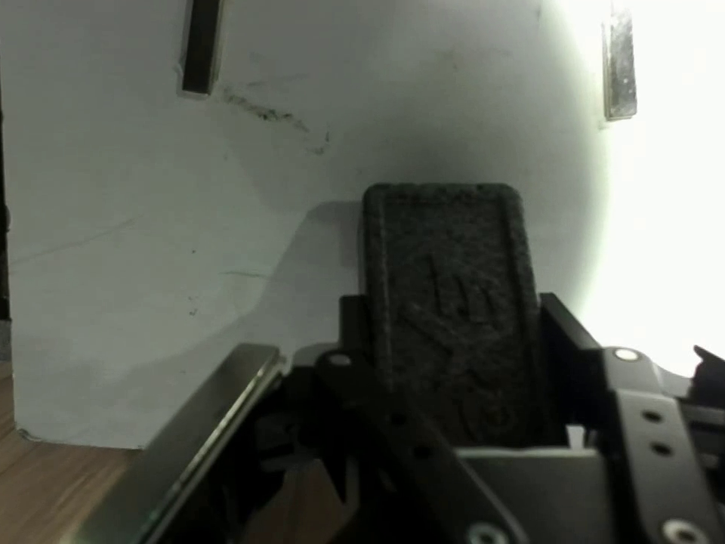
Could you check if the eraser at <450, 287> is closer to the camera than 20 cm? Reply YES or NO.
YES

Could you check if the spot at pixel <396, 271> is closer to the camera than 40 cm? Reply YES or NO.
YES

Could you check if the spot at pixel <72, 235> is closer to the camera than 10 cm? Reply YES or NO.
NO

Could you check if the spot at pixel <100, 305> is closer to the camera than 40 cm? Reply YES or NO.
YES

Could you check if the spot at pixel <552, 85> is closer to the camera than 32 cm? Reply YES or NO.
YES

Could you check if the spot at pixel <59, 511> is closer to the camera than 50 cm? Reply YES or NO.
NO

